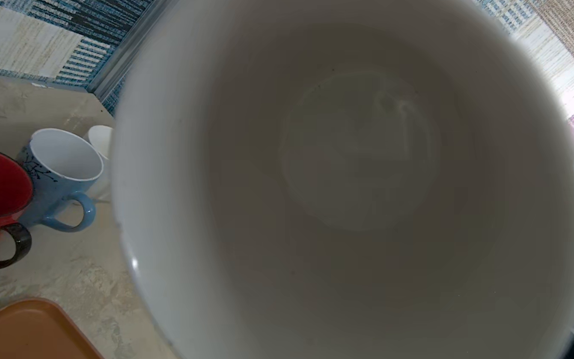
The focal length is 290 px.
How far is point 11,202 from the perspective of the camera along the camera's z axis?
1.090ft

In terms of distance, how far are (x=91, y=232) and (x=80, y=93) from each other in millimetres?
359

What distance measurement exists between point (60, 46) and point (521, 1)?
36.36 inches

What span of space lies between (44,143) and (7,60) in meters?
0.304

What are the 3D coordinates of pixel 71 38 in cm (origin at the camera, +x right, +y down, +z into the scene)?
(-43.4, -26.7, 58.6)

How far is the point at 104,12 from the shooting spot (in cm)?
59.3

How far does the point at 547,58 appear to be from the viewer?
0.544m

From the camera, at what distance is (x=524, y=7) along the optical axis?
0.533 metres

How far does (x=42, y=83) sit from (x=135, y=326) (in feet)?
1.658

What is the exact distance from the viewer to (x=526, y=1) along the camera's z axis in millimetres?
531

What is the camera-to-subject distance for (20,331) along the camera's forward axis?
1.042 feet

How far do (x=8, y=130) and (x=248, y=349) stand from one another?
1.894 ft

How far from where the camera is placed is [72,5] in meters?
0.536

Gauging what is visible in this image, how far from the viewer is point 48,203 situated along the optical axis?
1.195ft

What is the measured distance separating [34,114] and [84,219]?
29.1 centimetres

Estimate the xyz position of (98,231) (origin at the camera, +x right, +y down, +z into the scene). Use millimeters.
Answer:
(-290, 74, 466)

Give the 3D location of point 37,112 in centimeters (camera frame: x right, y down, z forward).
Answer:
(-44.1, -11.3, 52.4)

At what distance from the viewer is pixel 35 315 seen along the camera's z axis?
33.5 centimetres
